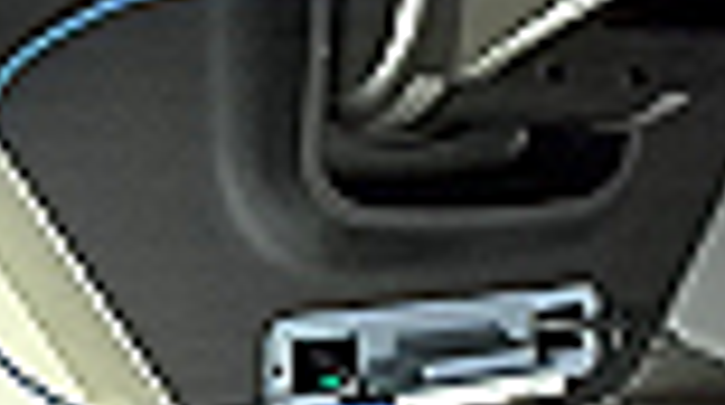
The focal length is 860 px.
Q1. Tell me which of the spot at (x=89, y=61) and the spot at (x=390, y=211) is more distant from the lens.
A1. The spot at (x=390, y=211)

Q2. Taking 70 centimetres as the threshold, is the spot at (x=720, y=400) beyond it from the camera? True or false?
A2. True

Q3. What's the depth to the spot at (x=663, y=249)? (Unit: centimetres)
A3. 58.0 centimetres

Q4. distance from camera to the spot at (x=324, y=193)? (Unit: centimetres)
A4. 39.9 centimetres

Q5. Estimate the distance between the camera and the spot at (x=193, y=164). (Unit: centimetres)
A5. 38.8 centimetres

Q6. Find the depth of the spot at (x=155, y=51). (Unit: centimetres)
A6. 37.6 centimetres

